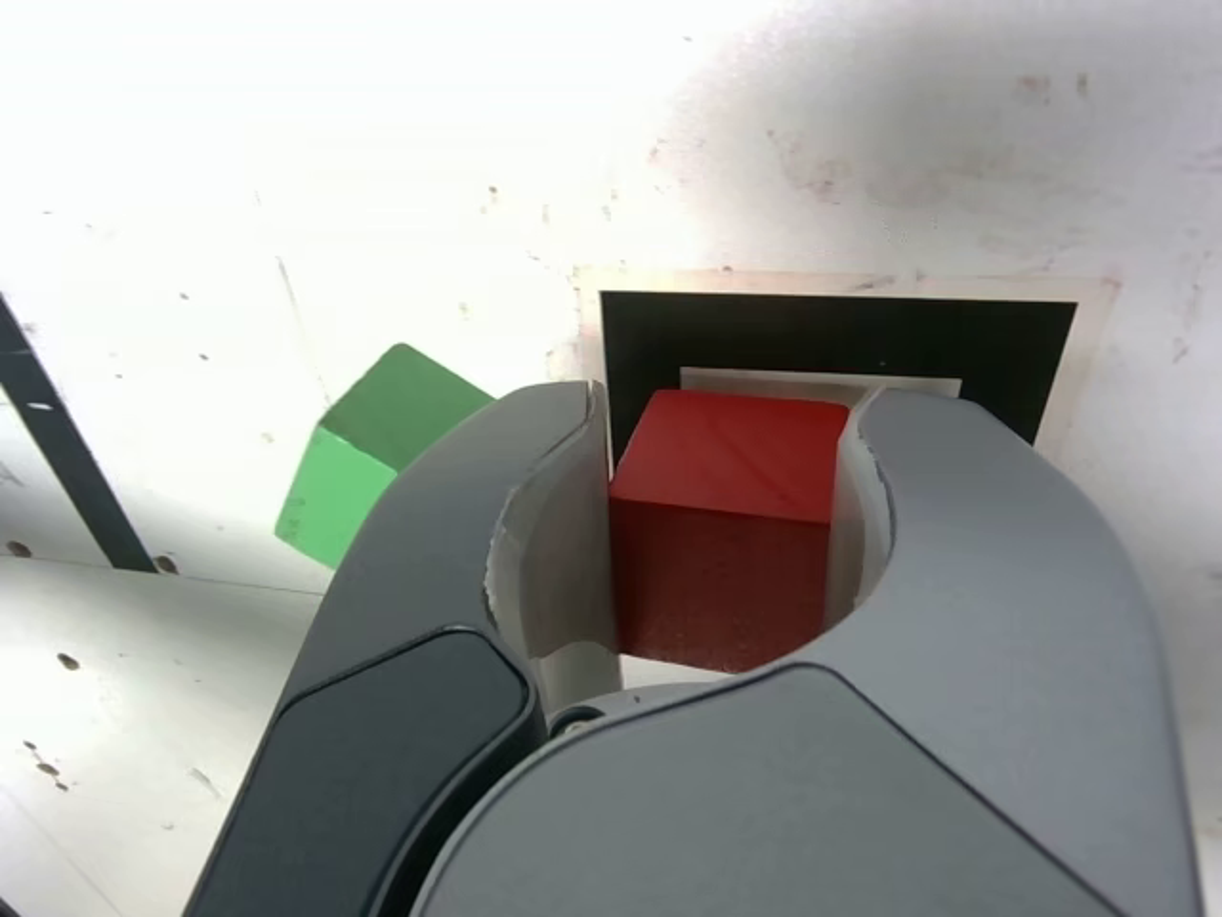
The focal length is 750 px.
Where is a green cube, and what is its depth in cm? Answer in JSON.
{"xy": [409, 400], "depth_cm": 17.3}
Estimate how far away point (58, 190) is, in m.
0.18
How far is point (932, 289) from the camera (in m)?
0.15
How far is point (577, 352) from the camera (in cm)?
17.8
